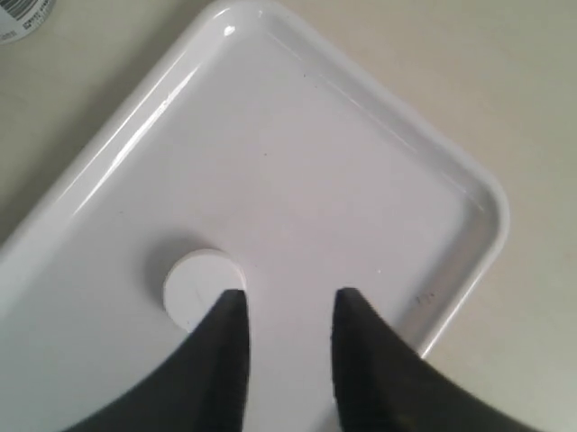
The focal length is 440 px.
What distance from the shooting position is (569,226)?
0.827 ft

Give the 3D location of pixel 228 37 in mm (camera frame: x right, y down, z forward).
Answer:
(-30, -84, 231)

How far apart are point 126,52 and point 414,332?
0.680 feet

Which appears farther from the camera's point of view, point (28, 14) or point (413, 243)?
point (413, 243)

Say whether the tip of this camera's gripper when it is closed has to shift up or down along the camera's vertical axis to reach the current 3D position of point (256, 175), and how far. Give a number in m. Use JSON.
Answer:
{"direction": "up", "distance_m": 0.046}

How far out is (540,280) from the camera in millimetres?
249

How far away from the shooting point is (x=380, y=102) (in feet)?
0.782

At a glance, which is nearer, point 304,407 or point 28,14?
point 28,14

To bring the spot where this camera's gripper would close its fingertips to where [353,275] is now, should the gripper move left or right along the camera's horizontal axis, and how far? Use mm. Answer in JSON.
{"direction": "right", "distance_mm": 34}

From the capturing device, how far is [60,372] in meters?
0.215

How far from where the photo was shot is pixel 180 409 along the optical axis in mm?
66

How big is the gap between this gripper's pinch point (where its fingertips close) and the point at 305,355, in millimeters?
119

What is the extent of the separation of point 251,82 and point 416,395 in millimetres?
190

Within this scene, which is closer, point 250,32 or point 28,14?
point 28,14

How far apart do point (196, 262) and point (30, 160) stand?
0.095 metres

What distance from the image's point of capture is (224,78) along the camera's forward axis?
0.756 feet

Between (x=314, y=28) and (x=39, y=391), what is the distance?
22.8 cm

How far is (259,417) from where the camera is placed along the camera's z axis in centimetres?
22.6

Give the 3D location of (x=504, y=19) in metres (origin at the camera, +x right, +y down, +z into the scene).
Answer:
(0.123, -0.102, 0.254)

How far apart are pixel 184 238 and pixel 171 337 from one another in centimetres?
5.0

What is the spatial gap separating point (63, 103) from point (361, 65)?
6.08 inches

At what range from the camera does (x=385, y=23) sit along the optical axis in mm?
245

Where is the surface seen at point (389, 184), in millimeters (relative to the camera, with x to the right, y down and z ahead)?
(55, -8, 239)

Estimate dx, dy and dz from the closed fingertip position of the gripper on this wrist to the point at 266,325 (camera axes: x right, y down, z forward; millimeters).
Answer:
(-12, 31, 108)

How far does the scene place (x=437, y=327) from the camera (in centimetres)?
23.4
